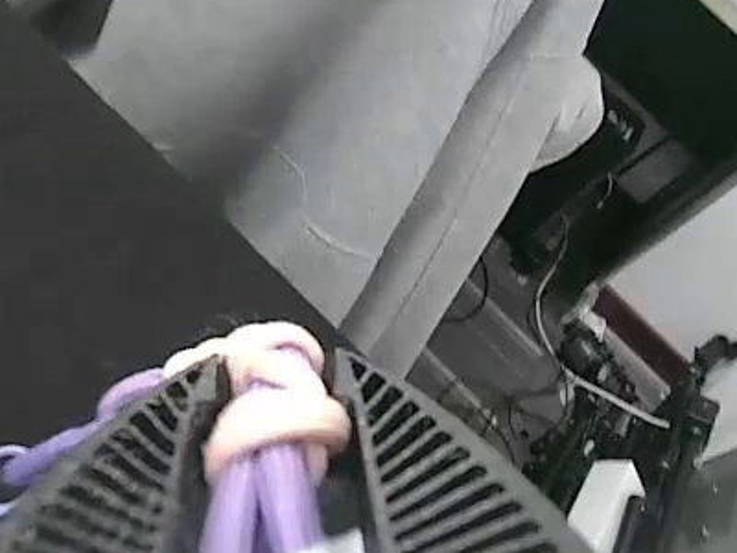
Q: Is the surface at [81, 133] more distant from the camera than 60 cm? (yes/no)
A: No.
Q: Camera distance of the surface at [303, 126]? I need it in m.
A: Approx. 0.561 m.
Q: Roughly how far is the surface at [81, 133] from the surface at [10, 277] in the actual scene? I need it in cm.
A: Approx. 9.8 cm.
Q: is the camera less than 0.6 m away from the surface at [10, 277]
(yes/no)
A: Yes.
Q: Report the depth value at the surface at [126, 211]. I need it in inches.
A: Approx. 16.8 in.
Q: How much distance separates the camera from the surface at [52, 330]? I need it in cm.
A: Approx. 37.4 cm.
